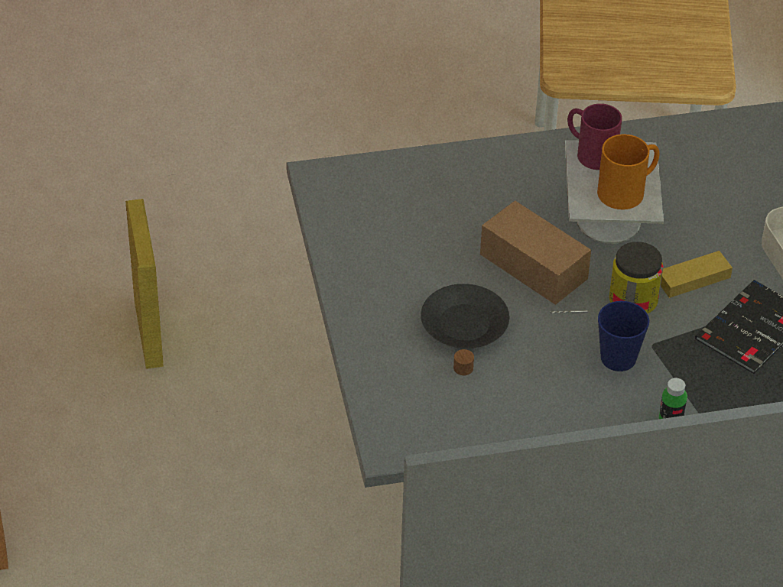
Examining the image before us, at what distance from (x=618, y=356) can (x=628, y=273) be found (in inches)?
6.23

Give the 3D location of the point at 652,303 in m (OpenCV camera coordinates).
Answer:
(0.469, 0.017, 4.161)

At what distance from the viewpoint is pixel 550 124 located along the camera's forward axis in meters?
5.263

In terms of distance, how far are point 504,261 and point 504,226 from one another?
64 millimetres

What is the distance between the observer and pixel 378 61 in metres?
5.942

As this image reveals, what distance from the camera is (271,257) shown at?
5.444 metres

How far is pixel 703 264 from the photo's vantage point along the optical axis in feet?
13.891

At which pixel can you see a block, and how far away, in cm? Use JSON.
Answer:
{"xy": [695, 274], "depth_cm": 421.6}

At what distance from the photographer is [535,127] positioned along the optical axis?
5.779 meters

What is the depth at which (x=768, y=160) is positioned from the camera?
14.669ft

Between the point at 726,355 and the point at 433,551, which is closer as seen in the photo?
the point at 433,551

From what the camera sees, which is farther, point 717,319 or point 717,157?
point 717,157

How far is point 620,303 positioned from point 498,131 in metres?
1.760

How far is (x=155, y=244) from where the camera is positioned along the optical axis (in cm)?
546.7

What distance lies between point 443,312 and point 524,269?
0.563 feet

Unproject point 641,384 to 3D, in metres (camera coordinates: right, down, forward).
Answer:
(0.438, 0.159, 4.064)

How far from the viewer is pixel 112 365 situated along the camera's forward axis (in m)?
5.199

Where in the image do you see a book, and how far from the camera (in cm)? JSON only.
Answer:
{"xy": [747, 327], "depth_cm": 414.9}
